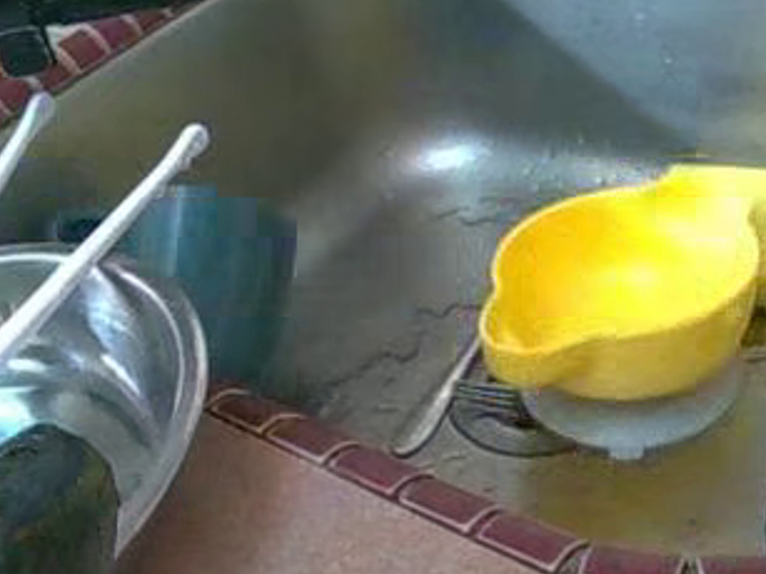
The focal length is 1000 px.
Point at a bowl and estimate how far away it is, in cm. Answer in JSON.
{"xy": [622, 285], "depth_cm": 42.2}
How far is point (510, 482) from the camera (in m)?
0.43
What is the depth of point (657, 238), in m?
0.42
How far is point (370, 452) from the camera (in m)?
0.23
